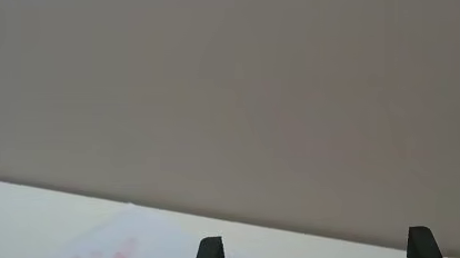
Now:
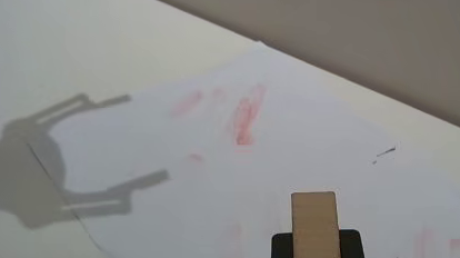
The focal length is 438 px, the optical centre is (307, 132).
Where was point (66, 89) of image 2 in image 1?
out of view
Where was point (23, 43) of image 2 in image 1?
out of view
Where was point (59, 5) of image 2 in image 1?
out of view
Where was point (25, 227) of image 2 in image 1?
out of view
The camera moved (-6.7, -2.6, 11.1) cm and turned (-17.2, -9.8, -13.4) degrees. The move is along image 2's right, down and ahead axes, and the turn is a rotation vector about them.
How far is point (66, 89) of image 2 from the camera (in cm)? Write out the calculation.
Same point in image 1: out of view, so can't triangulate
Depth ≈ 34.3 cm
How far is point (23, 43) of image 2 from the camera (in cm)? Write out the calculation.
Same point in image 1: out of view, so can't triangulate
Depth ≈ 37.6 cm
